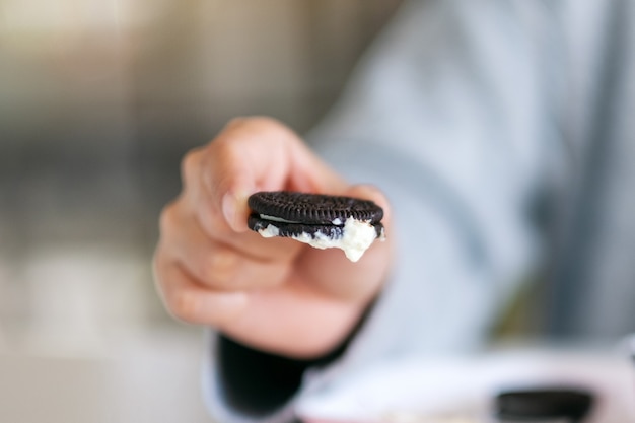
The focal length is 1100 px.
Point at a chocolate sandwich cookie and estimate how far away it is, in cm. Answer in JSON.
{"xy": [318, 219], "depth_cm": 35.6}
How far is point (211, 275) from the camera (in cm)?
45.0
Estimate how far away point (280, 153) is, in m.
0.470
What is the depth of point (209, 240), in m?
0.453
